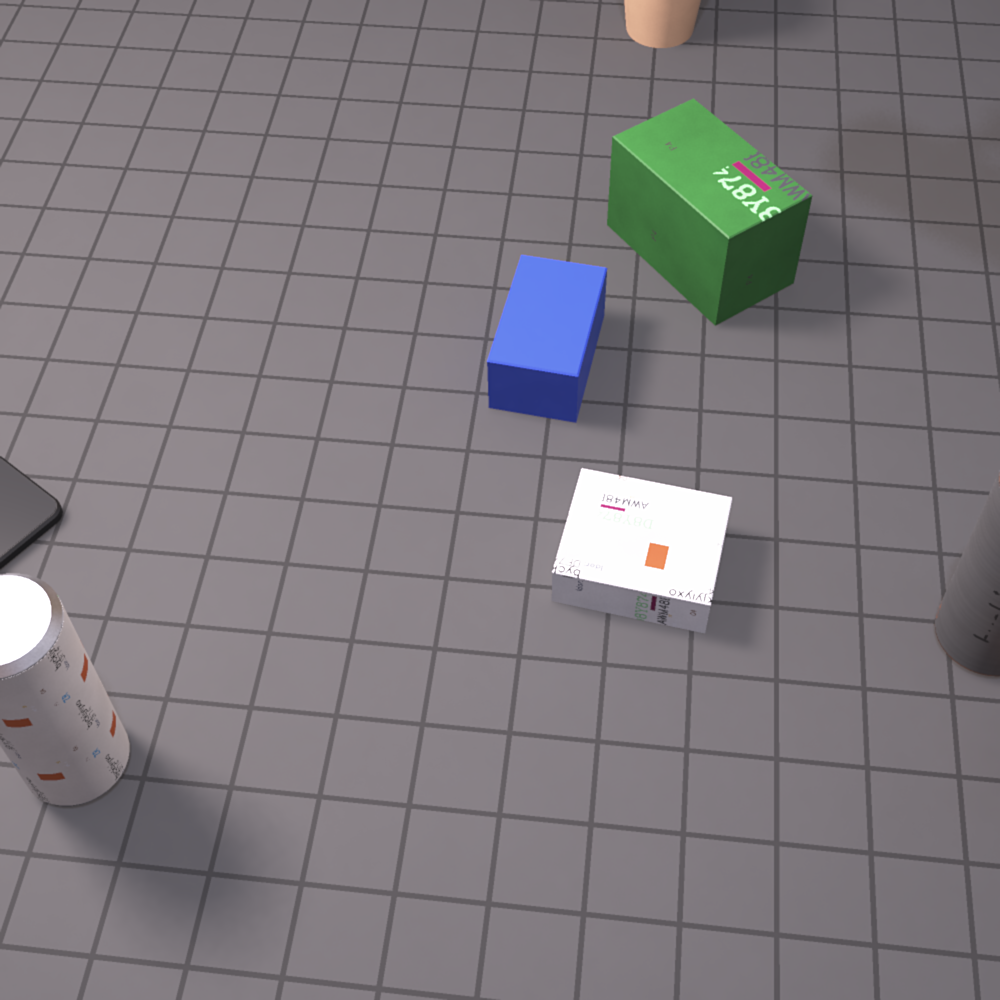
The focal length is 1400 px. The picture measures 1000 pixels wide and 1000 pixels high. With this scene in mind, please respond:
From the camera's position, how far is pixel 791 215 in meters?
0.836

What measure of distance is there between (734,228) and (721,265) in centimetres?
2.5

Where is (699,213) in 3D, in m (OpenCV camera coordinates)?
(0.118, -0.169, 0.827)

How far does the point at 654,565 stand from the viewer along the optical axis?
0.732m

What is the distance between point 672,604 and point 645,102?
0.438 m

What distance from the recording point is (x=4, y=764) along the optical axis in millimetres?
703

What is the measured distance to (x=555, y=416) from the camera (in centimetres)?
82.7

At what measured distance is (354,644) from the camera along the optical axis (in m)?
0.741

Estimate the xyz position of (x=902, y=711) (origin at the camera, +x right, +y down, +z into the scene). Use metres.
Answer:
(0.205, 0.107, 0.713)

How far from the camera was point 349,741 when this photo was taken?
707 millimetres

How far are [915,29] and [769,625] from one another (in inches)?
21.48

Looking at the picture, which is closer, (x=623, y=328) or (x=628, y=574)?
(x=628, y=574)

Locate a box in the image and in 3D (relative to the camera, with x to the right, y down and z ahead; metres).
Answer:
(706, 210), at (0.122, -0.171, 0.827)

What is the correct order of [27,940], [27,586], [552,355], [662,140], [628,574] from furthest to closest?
[662,140], [552,355], [628,574], [27,940], [27,586]

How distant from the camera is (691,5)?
1.016m

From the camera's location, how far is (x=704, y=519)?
749mm

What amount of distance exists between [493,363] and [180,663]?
24.1 cm

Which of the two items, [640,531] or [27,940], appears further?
[640,531]
